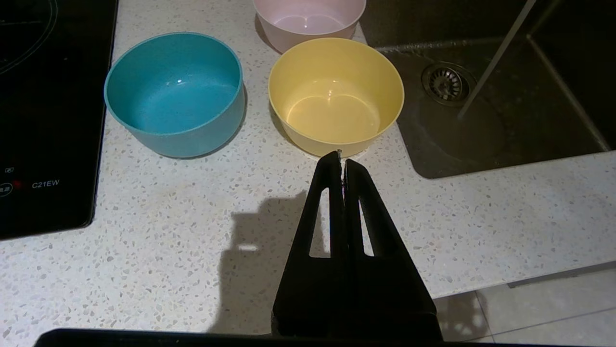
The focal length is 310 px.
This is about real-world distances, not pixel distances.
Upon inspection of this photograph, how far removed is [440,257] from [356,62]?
20.0cm

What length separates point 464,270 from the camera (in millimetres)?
269

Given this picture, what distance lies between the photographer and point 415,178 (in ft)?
1.012

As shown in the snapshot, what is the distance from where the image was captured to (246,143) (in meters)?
0.315

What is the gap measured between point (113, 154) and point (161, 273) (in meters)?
0.129

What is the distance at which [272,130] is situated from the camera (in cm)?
32.2

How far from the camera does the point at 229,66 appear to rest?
1.000ft

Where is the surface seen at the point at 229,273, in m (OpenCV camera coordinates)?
(-0.066, 0.078, 0.261)

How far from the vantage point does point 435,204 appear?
297mm

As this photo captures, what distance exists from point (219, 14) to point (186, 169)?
0.212 m

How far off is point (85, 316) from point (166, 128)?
0.173 m

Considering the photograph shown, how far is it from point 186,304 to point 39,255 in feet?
0.432

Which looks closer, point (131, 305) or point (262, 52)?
point (131, 305)

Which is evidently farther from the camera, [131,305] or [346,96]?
[346,96]

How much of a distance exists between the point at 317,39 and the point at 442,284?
254 millimetres

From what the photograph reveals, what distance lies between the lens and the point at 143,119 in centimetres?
31.1

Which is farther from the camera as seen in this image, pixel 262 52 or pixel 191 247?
pixel 262 52

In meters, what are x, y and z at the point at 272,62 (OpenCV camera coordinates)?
(-0.042, -0.132, 0.359)

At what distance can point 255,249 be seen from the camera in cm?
27.1

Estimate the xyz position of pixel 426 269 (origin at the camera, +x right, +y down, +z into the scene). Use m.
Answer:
(0.100, 0.077, 0.269)

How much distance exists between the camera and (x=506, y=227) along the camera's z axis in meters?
0.288
